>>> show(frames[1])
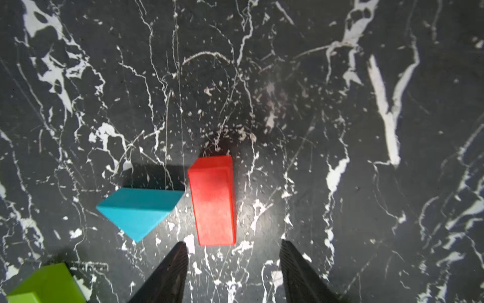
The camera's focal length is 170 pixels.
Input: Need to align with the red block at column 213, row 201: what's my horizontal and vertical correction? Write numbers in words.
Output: left by two centimetres and up by one centimetre
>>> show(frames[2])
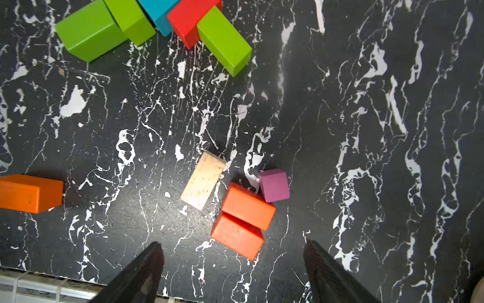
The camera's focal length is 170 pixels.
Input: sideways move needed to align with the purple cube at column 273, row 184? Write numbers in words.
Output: right by four centimetres
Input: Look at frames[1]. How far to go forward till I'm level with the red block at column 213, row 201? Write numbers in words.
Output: three centimetres
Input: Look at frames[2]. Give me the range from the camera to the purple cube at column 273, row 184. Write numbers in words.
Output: twenty centimetres
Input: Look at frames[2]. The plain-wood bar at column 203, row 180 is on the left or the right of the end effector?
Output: left
